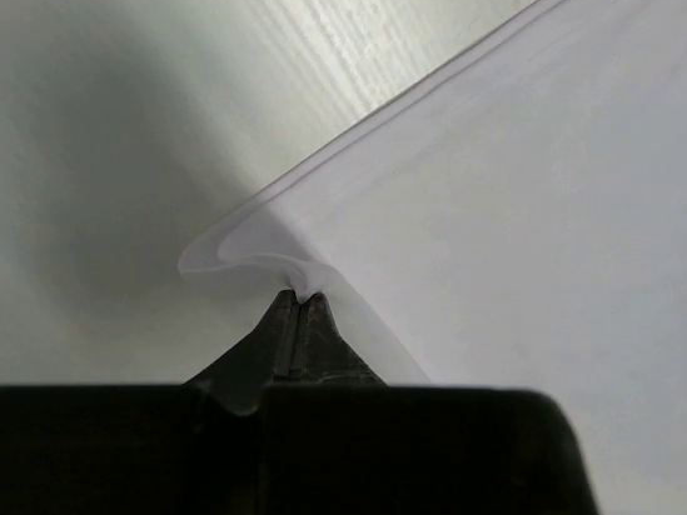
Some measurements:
distance camera the spot at pixel [393, 93]
Round it.
=> 19 cm
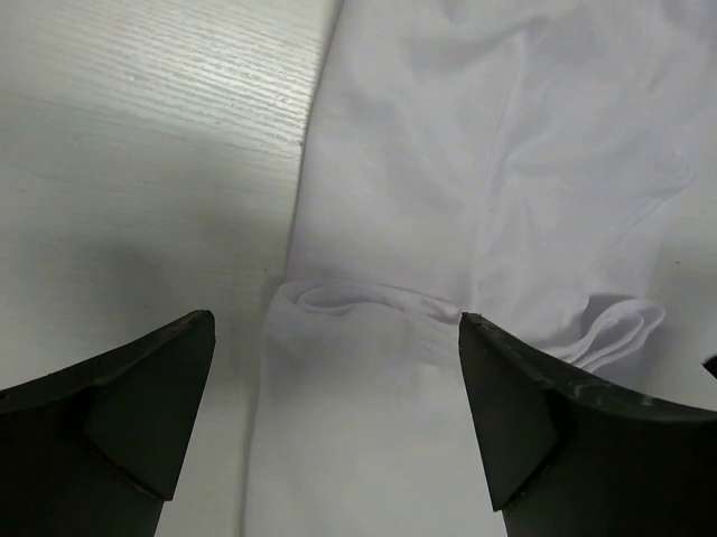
distance camera the spot at pixel [650, 196]
Round it.
=> 27 cm
